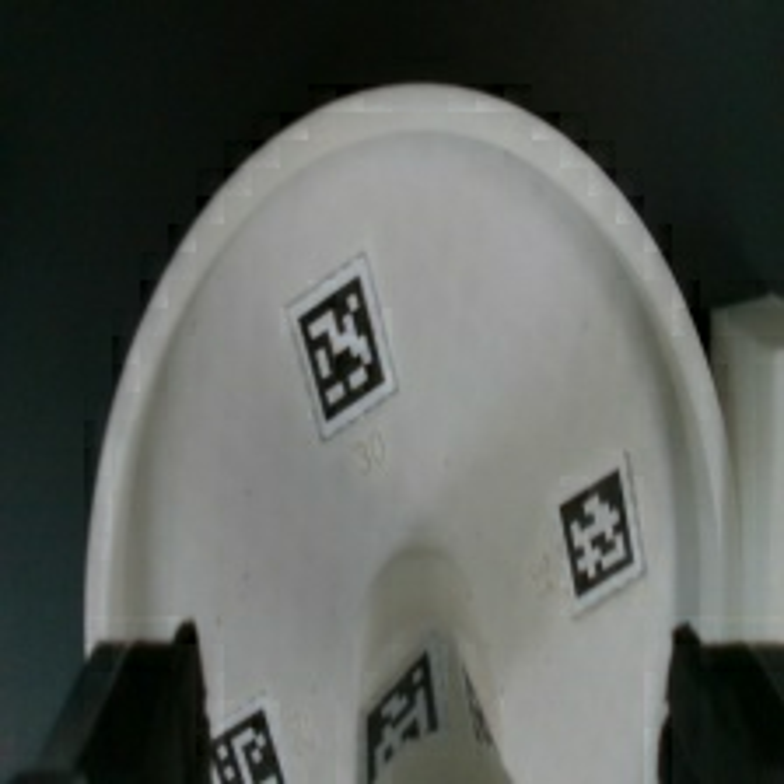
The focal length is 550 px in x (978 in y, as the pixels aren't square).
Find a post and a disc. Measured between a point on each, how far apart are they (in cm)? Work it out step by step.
Post: at (428, 649), depth ≈ 14.5 cm
Disc: at (456, 316), depth ≈ 16.5 cm
Difference across the image ≈ 5.1 cm
Depth difference = 16.5 - 14.5 = 2.0 cm
Distance = √(difference across the image² + depth difference²) = √(5.1² + 2.0²) = 5.5 cm
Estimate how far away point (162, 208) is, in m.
0.159
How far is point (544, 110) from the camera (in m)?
0.160
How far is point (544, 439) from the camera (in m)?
0.172
